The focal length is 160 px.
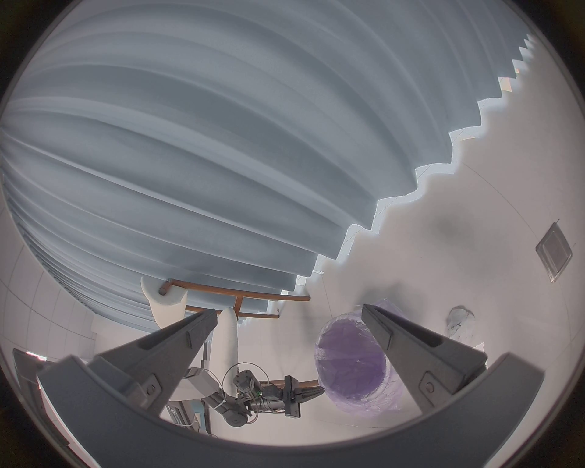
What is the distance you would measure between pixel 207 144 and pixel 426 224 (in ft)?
2.245

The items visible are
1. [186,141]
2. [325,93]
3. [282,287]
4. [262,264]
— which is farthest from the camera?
[282,287]

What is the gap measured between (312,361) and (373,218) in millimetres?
721

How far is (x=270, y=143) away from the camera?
0.355 m

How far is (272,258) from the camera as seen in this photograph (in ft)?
2.300

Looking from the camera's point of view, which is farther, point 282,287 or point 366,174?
point 282,287

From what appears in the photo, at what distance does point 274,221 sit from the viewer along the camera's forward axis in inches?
21.05

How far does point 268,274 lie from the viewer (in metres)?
0.830

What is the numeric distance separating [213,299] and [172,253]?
16.91 inches

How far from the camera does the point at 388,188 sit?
53.7 cm

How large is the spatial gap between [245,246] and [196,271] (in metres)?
0.281

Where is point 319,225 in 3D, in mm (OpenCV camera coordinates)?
(111, -32, 641)

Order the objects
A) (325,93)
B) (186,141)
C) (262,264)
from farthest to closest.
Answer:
1. (262,264)
2. (186,141)
3. (325,93)

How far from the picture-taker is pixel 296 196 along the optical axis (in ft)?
1.689

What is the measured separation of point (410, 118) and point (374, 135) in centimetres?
12.7

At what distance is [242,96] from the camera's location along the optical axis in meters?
0.280

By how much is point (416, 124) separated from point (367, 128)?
6.62 inches

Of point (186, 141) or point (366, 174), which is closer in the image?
point (186, 141)

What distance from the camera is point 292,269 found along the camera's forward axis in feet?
2.504

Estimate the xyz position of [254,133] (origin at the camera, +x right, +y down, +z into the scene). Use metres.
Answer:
(-0.088, -0.234, 0.331)

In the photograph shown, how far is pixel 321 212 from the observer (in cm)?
59.7

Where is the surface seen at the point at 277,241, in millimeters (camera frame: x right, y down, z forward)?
(-64, 36, 703)

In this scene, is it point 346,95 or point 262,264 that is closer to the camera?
point 346,95
